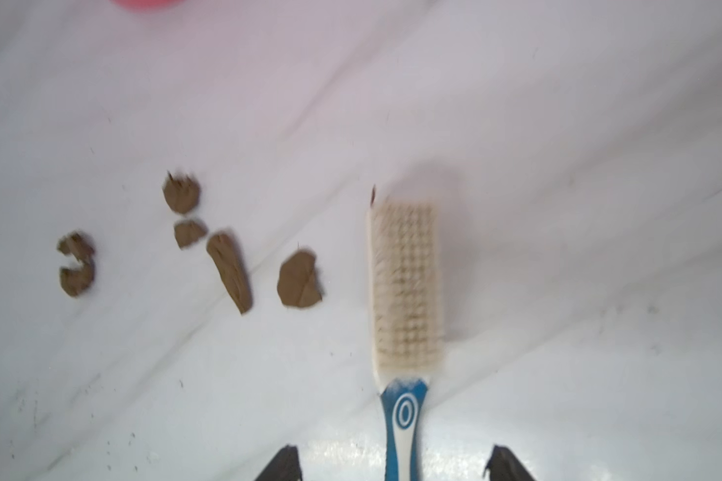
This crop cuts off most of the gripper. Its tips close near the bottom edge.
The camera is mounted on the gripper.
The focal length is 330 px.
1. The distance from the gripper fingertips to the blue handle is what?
About 85 millimetres from the blue handle.
